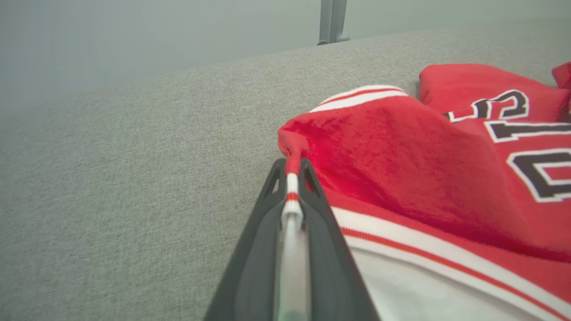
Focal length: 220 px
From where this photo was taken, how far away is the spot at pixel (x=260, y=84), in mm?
217 mm, roughly.
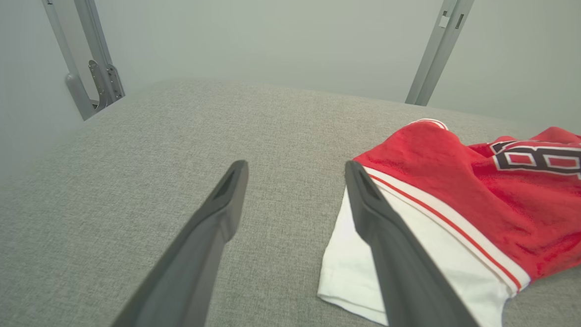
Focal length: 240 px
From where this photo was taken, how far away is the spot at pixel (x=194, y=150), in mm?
255 mm, roughly.
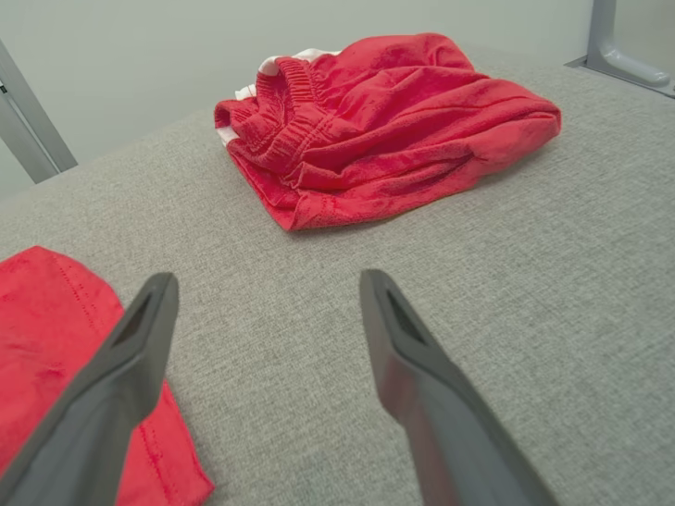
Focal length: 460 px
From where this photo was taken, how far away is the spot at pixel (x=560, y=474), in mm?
151 mm, roughly.
